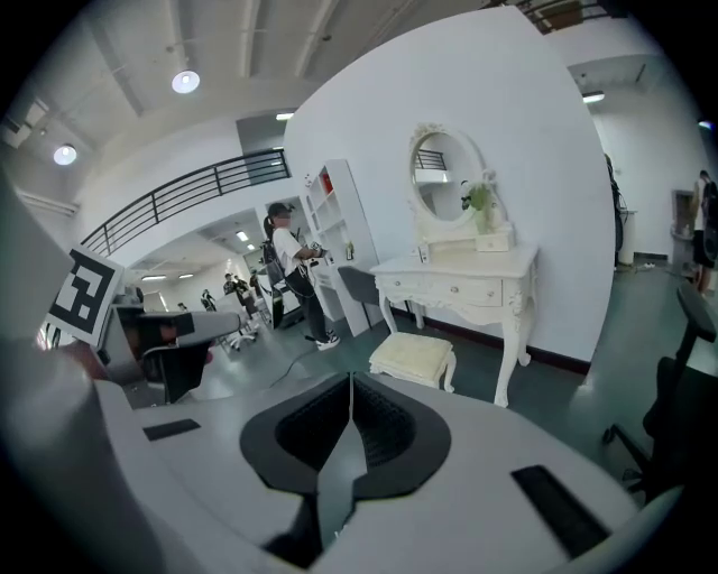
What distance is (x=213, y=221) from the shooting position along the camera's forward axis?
108.09 inches

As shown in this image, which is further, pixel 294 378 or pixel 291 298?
pixel 291 298

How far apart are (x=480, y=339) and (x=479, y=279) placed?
836mm

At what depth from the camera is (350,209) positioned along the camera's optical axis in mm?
1698

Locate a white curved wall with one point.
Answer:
[527, 168]

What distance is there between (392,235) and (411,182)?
1.785 feet

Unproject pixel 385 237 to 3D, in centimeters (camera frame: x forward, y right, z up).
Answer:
(162.5, 29.1, 51.3)

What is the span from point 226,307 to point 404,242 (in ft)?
10.263

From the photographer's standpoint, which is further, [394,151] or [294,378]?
[294,378]

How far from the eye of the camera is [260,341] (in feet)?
8.440

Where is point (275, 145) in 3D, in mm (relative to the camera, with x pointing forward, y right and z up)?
(3152, -1943, 3482)

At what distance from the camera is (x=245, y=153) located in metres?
2.946

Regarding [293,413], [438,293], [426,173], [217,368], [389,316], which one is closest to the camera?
[293,413]

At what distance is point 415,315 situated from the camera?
1715mm

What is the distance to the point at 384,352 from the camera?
0.852 m

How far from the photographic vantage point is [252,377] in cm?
167.9

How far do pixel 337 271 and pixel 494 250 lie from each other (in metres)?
1.324

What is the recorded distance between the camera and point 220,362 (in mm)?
2230
